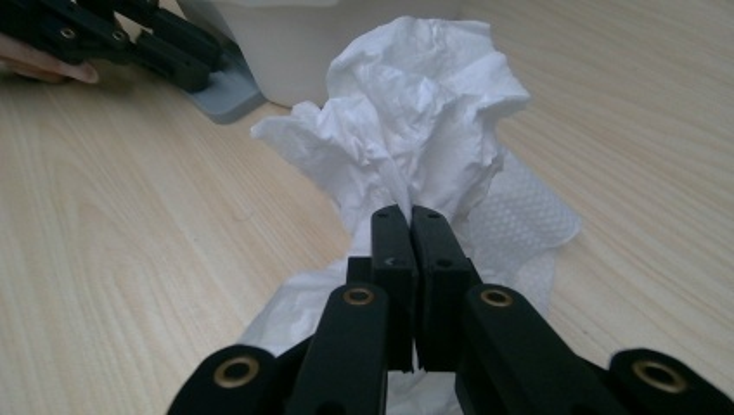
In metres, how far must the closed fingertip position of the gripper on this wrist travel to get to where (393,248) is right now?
0.028

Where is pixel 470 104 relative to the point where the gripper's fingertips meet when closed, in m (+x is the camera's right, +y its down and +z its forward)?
(0.025, -0.041, 0.012)

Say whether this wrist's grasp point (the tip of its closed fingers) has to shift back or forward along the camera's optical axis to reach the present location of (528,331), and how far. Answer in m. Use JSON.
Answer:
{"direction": "back", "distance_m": 0.052}

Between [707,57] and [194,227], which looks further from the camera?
[707,57]

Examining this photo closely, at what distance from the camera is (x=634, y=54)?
250mm

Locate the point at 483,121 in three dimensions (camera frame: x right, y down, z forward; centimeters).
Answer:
(3.9, -2.9, 12.6)

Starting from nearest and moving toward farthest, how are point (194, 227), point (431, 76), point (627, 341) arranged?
point (431, 76) < point (627, 341) < point (194, 227)

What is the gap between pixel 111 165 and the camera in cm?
23.0

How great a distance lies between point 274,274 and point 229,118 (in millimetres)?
110

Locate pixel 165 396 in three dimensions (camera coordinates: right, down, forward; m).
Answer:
(-0.087, 0.082, 0.162)

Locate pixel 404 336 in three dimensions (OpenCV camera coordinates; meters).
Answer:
(0.008, 0.027, 0.078)

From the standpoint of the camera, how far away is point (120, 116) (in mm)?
251

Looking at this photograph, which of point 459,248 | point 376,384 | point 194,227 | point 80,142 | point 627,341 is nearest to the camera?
point 376,384

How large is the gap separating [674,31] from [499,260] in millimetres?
226

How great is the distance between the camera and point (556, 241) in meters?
0.169

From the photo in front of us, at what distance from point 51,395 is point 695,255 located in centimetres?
30.2

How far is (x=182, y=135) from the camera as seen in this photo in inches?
9.39

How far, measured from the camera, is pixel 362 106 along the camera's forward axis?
128 mm

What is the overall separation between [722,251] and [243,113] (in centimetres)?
27.0

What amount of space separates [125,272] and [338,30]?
166 millimetres

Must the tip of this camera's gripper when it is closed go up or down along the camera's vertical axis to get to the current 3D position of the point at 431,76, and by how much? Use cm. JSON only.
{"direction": "up", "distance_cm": 5.5}

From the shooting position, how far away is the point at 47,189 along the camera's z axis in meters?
0.223

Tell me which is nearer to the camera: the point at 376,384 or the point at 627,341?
the point at 376,384

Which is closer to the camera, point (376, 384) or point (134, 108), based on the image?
point (376, 384)

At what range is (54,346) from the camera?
175mm

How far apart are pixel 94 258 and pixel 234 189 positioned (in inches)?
3.15

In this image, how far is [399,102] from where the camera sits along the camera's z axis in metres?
0.120
